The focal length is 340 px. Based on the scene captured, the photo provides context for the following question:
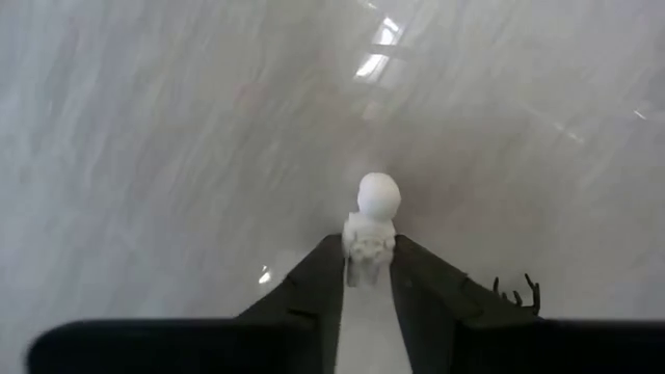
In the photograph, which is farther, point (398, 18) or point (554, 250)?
point (554, 250)

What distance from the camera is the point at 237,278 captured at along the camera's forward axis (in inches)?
4.03

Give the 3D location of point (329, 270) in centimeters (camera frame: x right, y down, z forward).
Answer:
(-0.1, 1.9, 7.9)

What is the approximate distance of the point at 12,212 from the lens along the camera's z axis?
88 millimetres

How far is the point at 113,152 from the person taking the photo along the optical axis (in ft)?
0.278

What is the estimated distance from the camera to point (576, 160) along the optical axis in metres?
0.100

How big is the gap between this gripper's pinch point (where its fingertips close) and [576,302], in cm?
8.3

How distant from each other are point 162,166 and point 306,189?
38mm

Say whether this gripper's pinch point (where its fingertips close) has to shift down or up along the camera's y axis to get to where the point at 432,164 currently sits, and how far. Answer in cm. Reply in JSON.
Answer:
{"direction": "up", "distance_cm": 2.6}

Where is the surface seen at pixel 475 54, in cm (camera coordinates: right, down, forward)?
(3.6, -3.5, 8.6)

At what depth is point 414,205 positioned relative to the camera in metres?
0.100

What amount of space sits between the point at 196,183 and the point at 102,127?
26 mm

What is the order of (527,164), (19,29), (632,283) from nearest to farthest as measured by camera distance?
(19,29) < (527,164) < (632,283)

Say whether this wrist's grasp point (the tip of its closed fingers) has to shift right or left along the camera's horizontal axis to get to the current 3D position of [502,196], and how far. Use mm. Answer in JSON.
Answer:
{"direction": "right", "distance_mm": 41}

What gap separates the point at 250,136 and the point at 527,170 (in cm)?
8.0

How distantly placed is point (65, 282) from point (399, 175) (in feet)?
0.332

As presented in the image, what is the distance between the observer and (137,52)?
0.253ft

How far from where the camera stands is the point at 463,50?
0.279ft

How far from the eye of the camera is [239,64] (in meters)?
0.080

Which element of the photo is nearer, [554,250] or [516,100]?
[516,100]

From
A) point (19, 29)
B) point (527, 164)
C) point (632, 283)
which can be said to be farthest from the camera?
point (632, 283)

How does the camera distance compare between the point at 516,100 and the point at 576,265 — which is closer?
the point at 516,100

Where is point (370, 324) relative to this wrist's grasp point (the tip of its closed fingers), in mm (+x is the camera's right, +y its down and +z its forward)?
(2, 27, 5)

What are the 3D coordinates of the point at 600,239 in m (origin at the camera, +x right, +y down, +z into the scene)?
(0.090, 0.017, 0.113)

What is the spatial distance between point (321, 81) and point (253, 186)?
0.033m

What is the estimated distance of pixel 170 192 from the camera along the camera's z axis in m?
0.090
